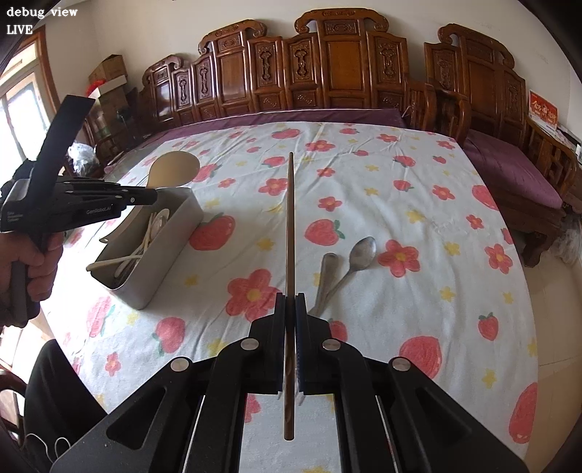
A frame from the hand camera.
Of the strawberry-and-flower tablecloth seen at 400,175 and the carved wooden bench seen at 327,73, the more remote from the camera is the carved wooden bench.
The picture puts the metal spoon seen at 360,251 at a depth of two hundred fifty-six millimetres.
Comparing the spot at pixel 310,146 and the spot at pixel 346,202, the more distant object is the spot at pixel 310,146.
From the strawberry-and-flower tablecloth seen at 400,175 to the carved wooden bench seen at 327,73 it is nine hundred ninety-seven millimetres.
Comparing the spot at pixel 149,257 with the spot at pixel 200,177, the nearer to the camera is the spot at pixel 149,257.
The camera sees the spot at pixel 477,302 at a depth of one hundred eighty-nine millimetres.
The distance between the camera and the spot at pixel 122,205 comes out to one hundred forty-two millimetres.
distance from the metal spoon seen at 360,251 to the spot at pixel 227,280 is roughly one hundred sixty-four millimetres
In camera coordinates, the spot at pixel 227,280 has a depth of two hundred sixty-nine millimetres.
